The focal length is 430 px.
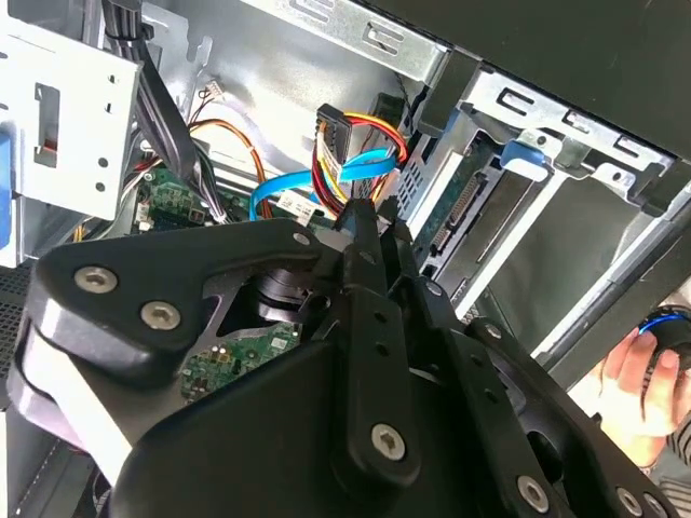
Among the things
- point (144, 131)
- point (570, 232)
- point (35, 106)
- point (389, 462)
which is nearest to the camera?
point (389, 462)

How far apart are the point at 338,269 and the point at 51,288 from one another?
0.067m

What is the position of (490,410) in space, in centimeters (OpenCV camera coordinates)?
(2.8, 2.9, 8.0)

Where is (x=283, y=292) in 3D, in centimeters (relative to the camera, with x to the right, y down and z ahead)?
(-1.5, 0.9, 11.0)

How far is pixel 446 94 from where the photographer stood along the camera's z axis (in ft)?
0.440

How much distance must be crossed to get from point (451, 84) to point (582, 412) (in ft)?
0.323

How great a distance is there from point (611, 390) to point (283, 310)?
1.354ft

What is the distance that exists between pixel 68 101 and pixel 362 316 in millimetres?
123

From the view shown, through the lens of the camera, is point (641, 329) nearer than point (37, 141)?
No

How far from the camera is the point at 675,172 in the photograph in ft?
0.496

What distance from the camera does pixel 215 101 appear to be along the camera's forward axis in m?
0.292

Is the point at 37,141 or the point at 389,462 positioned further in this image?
the point at 37,141

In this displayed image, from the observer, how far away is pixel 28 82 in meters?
0.135

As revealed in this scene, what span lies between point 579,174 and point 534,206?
0.065 ft

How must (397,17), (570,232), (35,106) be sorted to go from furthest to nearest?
(570,232) > (35,106) > (397,17)

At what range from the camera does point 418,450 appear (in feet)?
0.212

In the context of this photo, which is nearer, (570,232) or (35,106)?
(35,106)

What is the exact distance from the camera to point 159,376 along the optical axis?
67mm

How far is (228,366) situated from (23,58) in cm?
33.1

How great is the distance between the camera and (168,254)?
8.4cm

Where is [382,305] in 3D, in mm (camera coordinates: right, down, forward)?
(9, 11, 97)

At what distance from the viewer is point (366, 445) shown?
61mm

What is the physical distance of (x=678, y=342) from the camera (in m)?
0.374
